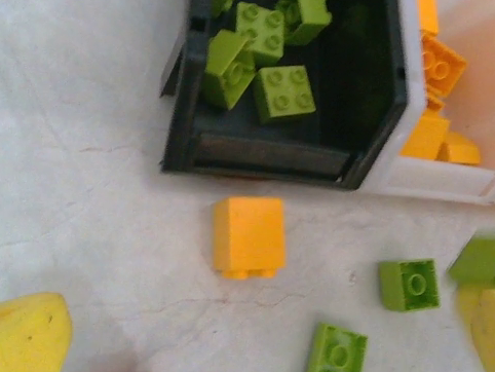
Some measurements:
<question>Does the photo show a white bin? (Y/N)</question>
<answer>Y</answer>
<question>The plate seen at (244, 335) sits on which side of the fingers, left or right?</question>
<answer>There isn't a plate in this view.</answer>
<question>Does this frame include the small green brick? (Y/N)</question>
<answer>Y</answer>
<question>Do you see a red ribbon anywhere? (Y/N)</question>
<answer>N</answer>
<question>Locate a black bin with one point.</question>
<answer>(267, 157)</answer>
